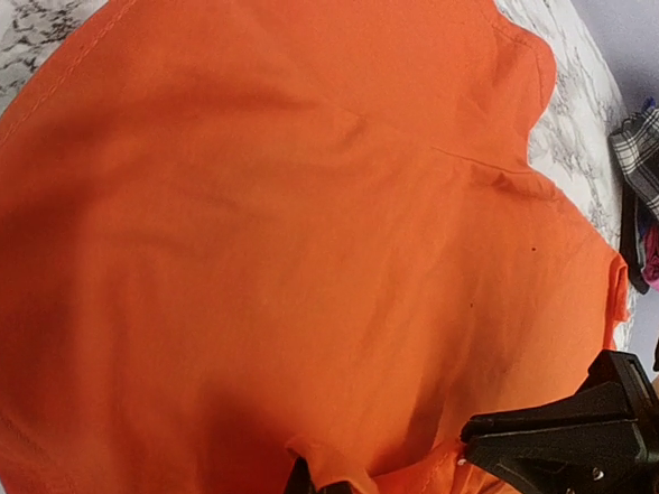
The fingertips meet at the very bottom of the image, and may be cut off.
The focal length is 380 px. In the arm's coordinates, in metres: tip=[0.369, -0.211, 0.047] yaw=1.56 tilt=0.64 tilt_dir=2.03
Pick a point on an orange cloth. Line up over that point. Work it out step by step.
Orange cloth: pixel (257, 229)
Going straight down, the gripper lands at: (259, 416)
Error right in the image ≈ 0.003 m
Error up in the image ≈ 0.063 m
Image right, in the arm's axes = (cos(yaw), sin(yaw)) = (cos(1.56), sin(1.56)) = (0.011, 1.000)
Image up, in the arm's axes = (-sin(yaw), cos(yaw)) = (-1.000, 0.011)
Move = error right × image right + error up × image up = 0.003 × (0.011, 1.000) + 0.063 × (-1.000, 0.011) = (-0.063, 0.004) m
Target = tip + move = (0.369, -0.211) + (-0.063, 0.004) = (0.306, -0.207) m
Distance to move = √((-0.063)² + 0.004²) = 0.063 m
Lined up already (within 0.02 m)? 0.063 ≥ 0.02, so no
